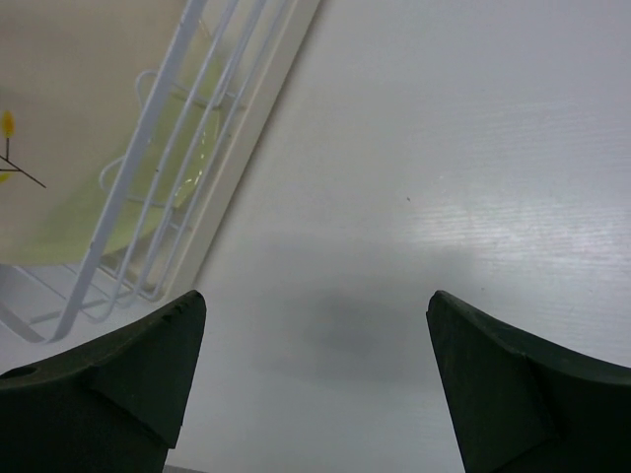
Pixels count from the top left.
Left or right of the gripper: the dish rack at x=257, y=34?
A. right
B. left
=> B.
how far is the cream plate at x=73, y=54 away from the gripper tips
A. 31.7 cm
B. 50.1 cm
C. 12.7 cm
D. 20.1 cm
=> D.
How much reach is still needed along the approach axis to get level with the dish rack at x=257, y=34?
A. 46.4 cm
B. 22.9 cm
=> B.
